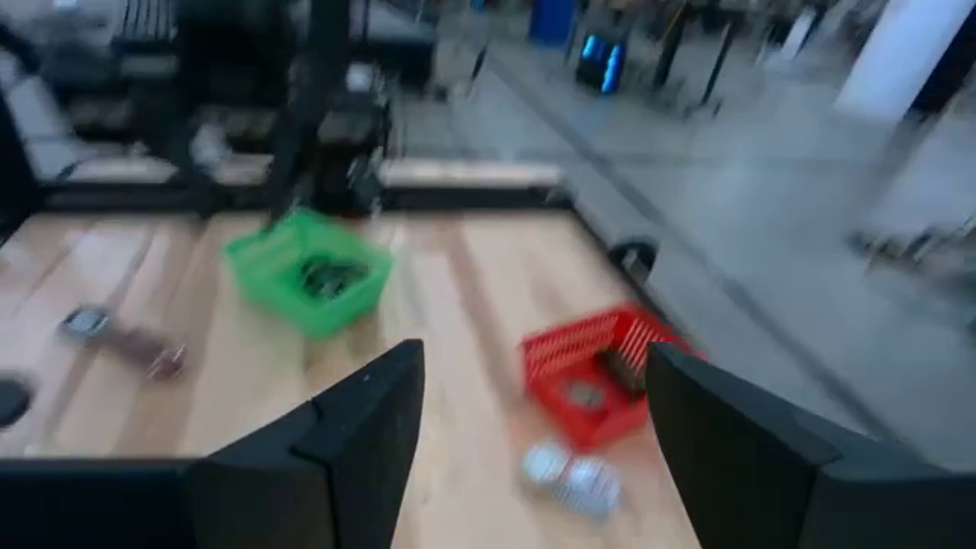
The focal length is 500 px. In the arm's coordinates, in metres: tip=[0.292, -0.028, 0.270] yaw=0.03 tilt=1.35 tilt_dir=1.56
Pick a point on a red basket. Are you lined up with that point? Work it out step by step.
Red basket: at (621, 328)
Going straight down, the gripper lands: below the picture
Offset right in the picture ≈ 0.171 m
Offset up in the picture ≈ 0.335 m
Picture right, in the arm's axes = (cos(yaw), sin(yaw)) = (cos(0.03), sin(0.03)) = (1.000, 0.030)
Picture up, in the arm's axes = (-sin(yaw), cos(yaw)) = (-0.030, 1.000)
Move = offset right × picture right + offset up × picture up = 0.171 × (1.000, 0.030) + 0.335 × (-0.030, 1.000) = (0.161, 0.340) m
Goal = tip + move = (0.292, -0.028) + (0.161, 0.340) = (0.453, 0.312) m
Length of the move = √(0.161² + 0.340²) = 0.376 m
Lined up (within 0.02 m)? 0.376 ≥ 0.02, so no
